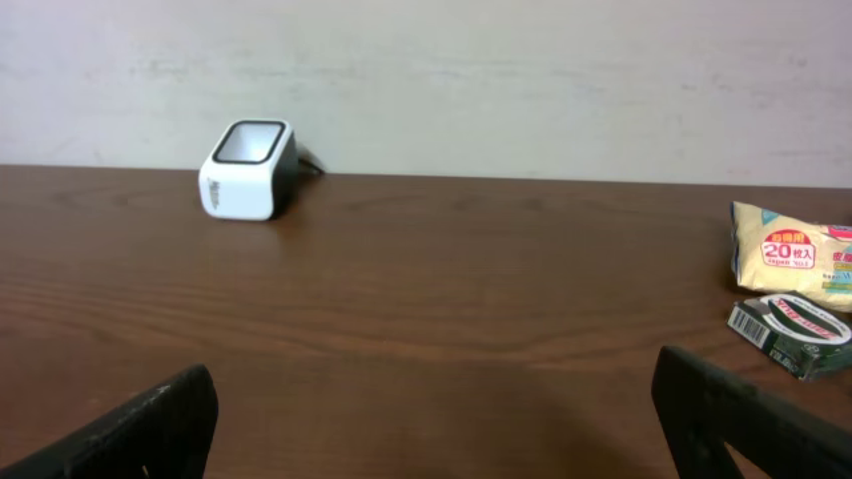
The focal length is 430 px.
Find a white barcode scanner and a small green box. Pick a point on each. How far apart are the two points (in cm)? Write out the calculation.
White barcode scanner: at (249, 168), depth ≈ 48.4 cm
Small green box: at (800, 333), depth ≈ 31.2 cm
Offset in the image plane ≈ 49.3 cm
Depth offset = 48.4 − 31.2 = 17.2 cm
Distance = √(offset in the image plane² + depth offset²) = √(49.3² + 17.2²) = 52.2 cm
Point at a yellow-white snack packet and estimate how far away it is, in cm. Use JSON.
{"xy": [791, 252], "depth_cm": 36.9}
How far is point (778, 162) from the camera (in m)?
0.579
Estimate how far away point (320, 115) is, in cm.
59.5
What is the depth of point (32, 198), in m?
0.561
